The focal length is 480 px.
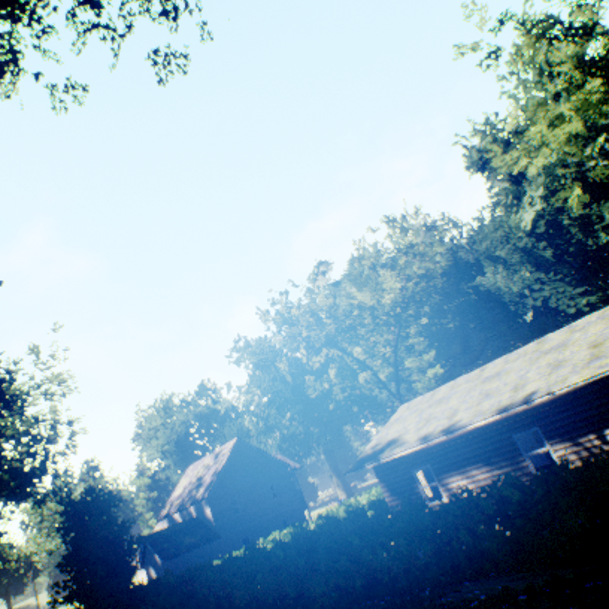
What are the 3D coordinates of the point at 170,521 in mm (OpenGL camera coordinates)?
(-13745, -22400, -47045)

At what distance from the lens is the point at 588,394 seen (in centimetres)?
1682

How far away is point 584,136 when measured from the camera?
3255cm

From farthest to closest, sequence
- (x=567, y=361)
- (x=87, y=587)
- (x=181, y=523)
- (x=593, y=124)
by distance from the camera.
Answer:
(x=593, y=124)
(x=181, y=523)
(x=87, y=587)
(x=567, y=361)

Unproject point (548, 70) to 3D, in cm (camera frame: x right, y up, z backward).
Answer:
(2440, 2339, -5172)

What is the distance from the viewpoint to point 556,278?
61.4 metres

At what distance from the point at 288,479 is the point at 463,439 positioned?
1282 inches

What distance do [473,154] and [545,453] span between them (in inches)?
1842

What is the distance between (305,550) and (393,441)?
10.4 m

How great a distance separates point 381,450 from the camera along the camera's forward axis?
22411mm

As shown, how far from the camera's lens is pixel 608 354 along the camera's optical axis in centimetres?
1631

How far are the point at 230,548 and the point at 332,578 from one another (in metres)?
33.2

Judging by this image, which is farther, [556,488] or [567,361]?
[567,361]

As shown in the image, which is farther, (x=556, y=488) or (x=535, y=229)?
(x=535, y=229)

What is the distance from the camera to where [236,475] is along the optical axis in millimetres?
45250

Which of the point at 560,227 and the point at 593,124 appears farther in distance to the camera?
the point at 560,227

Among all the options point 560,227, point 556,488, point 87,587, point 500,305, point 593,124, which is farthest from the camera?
point 500,305

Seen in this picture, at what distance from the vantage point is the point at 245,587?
15.0 meters

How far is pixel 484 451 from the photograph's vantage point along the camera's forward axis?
19330mm

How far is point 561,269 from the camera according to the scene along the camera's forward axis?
5894 centimetres

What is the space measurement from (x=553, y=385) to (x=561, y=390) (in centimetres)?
51

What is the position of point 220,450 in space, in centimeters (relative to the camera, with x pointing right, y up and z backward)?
(-887, -1531, -4856)

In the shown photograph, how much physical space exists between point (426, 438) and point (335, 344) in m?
23.4
